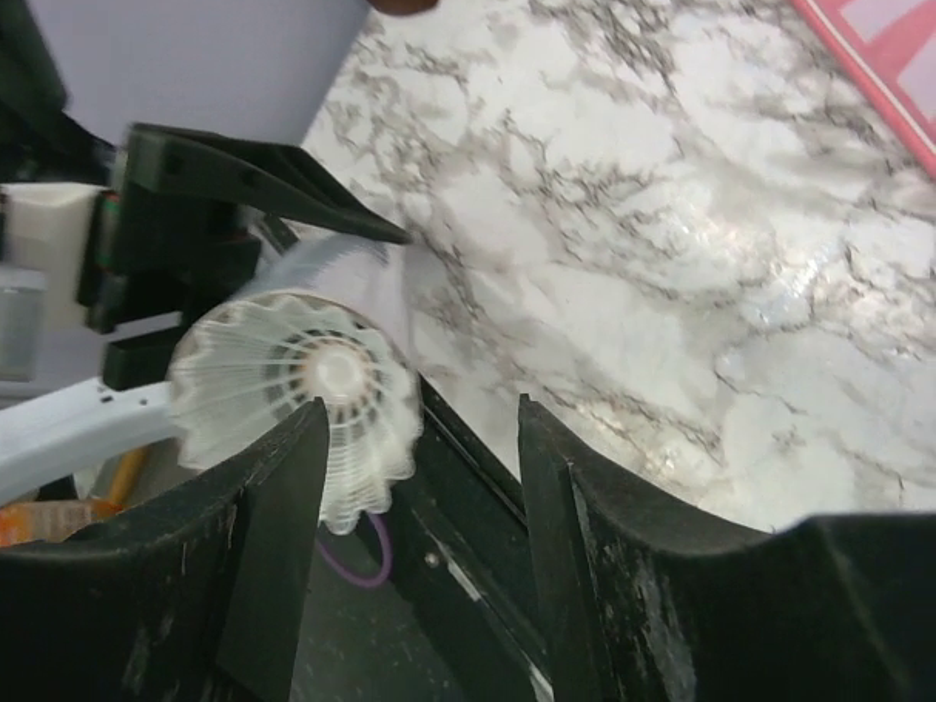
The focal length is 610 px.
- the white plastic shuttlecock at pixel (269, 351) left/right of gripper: left
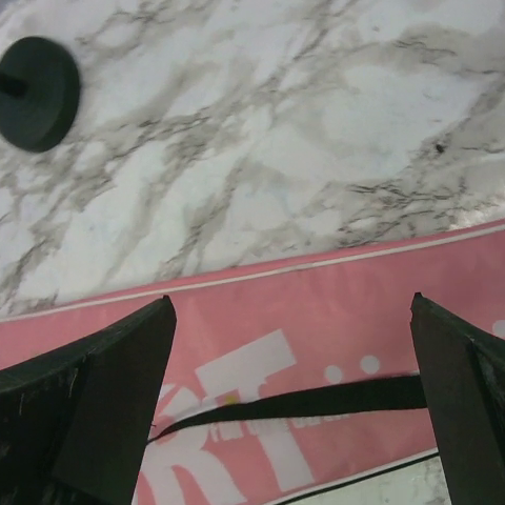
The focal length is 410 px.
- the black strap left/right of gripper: right
